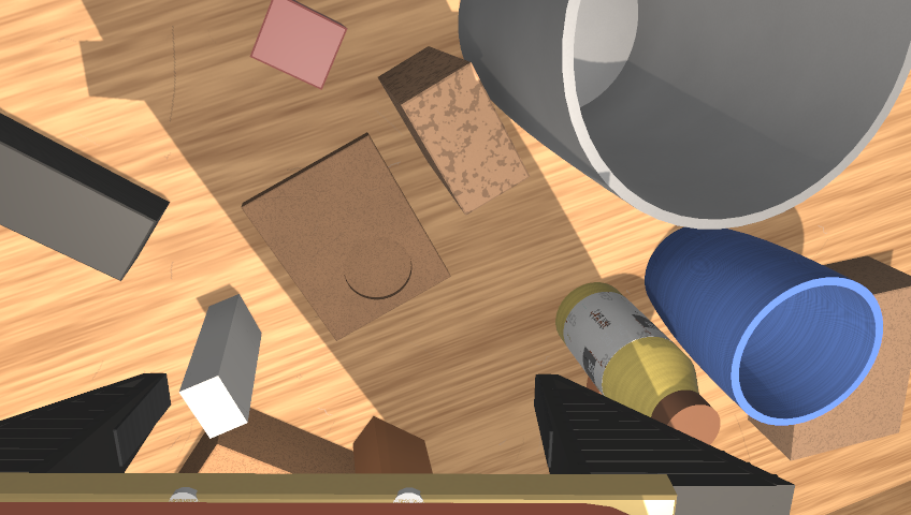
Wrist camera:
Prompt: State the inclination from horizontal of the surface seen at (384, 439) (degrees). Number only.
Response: 90

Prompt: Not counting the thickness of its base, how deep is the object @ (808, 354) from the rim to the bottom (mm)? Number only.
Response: 107

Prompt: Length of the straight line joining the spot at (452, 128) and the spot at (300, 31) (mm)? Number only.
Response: 75

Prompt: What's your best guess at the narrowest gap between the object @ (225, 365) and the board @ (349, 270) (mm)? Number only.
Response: 32

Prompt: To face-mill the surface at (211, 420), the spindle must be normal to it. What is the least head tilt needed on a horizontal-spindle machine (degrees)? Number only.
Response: 90

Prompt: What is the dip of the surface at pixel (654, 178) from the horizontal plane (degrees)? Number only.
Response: 89

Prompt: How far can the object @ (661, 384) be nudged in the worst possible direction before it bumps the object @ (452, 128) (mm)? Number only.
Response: 124

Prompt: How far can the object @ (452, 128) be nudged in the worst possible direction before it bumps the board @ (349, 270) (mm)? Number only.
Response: 20

